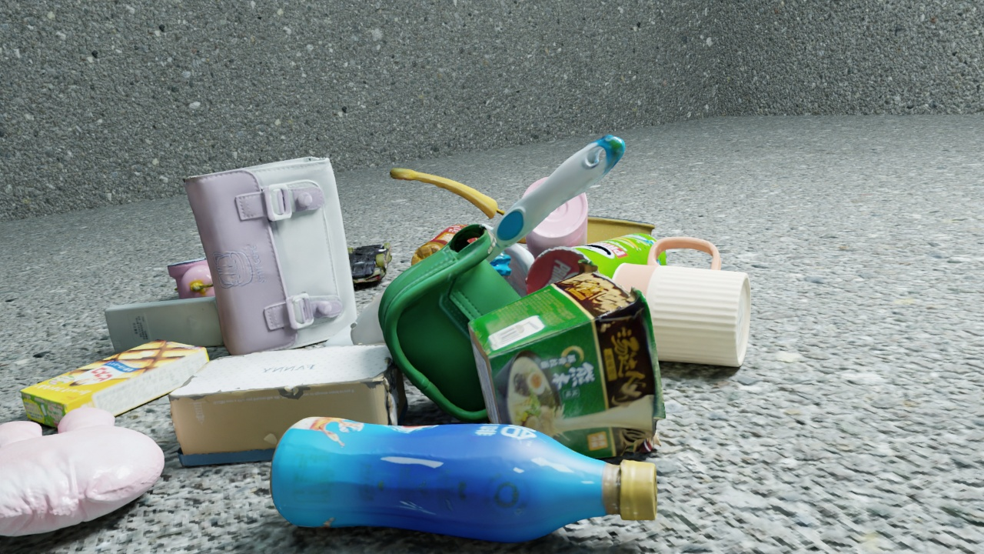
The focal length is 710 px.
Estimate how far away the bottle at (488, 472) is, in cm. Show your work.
Opposite edges: (270, 475), (656, 487)
Physical size ≈ 22.1 cm
Apparent size = sqrt((656 - 270)^2 + (487 - 475)^2) = 386 px
Depth = focal length * physical size / apparent size = 710 * 22.1 / 386 = 40.7 cm
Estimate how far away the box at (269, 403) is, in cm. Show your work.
Opposite edges: (171, 419), (405, 390)
Physical size ≈ 18.4 cm
Apparent size = sqrt((405 - 171)^2 + (419 - 390)^2) = 236 px
Depth = focal length * physical size / apparent size = 710 * 18.4 / 236 = 55.4 cm
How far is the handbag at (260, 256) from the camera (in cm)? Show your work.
Opposite edges: (257, 165), (289, 349)
Physical size ≈ 20.0 cm
Apparent size = sqrt((289 - 257)^2 + (349 - 165)^2) = 187 px
Depth = focal length * physical size / apparent size = 710 * 20.0 / 187 = 75.9 cm
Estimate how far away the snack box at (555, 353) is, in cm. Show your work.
Opposite edges: (475, 365), (659, 365)
Physical size ≈ 12.6 cm
Apparent size = 659 - 475 = 184 px
Depth = focal length * physical size / apparent size = 710 * 12.6 / 184 = 48.6 cm
